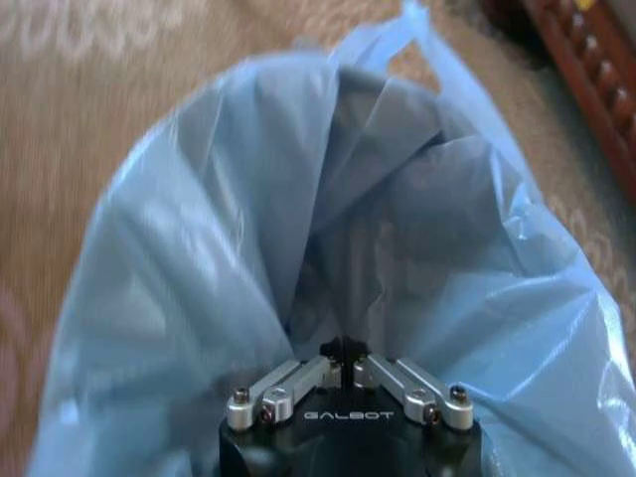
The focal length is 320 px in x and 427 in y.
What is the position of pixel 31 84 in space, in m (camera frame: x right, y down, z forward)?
(-0.348, -0.144, 0.387)

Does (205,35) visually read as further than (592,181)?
No

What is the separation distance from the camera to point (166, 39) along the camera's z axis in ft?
1.516

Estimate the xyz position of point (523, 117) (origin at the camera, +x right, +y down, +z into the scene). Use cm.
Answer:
(39.2, -18.5, 62.6)

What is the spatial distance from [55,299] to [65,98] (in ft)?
0.633

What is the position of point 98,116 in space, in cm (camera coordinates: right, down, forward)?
(-27.4, -11.8, 39.7)

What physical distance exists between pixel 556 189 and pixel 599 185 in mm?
106

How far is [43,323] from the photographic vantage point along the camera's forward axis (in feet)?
1.039

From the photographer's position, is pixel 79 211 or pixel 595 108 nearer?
pixel 79 211

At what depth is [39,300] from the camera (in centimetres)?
32.2

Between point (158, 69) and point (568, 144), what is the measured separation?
73.5 centimetres

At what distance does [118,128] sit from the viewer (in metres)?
0.399

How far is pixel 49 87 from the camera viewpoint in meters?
0.392

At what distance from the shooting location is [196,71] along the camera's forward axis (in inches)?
18.05

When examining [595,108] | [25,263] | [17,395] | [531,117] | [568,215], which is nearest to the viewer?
[17,395]

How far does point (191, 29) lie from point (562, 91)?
733 millimetres

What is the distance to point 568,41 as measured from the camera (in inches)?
21.19

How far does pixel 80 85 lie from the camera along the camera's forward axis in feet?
1.324

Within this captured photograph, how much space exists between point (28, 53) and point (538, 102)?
2.758 feet

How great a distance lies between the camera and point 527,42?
711mm

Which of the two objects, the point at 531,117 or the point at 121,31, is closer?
the point at 121,31

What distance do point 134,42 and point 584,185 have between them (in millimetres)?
780

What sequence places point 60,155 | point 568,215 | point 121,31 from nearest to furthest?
point 60,155 < point 121,31 < point 568,215
